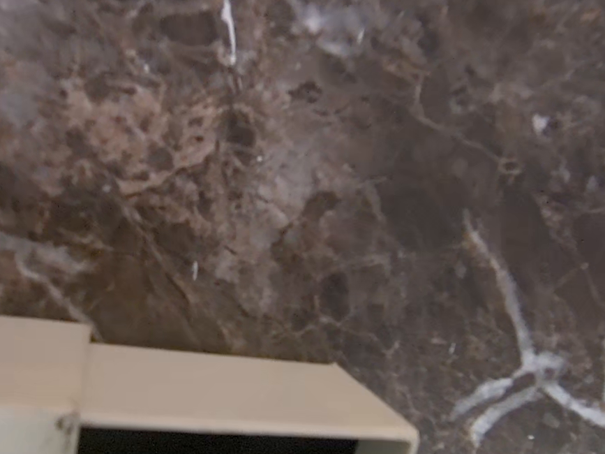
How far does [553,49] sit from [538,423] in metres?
0.09

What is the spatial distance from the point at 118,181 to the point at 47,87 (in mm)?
20

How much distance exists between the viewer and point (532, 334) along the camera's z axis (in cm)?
13.6

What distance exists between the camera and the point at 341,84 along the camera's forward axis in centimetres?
10.7

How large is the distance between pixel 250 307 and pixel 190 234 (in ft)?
0.07

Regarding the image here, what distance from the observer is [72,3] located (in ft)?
0.28

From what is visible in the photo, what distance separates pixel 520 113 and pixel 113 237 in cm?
9.8

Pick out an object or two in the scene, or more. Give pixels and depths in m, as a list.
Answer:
- marble bench (270, 124): 0.102 m

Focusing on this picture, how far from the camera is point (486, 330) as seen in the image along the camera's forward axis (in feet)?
0.43

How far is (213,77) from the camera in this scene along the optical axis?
3.80 inches

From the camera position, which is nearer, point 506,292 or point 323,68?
point 323,68

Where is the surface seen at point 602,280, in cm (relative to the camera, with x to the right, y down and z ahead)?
(7.8, 1.5, 14.2)

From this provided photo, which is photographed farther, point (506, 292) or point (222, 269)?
point (506, 292)

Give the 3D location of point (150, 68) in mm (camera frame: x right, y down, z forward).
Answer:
(-30, -29, 92)

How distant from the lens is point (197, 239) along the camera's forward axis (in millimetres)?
98

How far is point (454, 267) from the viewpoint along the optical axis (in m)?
0.12

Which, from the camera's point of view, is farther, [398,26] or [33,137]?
[398,26]

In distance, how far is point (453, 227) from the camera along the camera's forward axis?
0.401ft
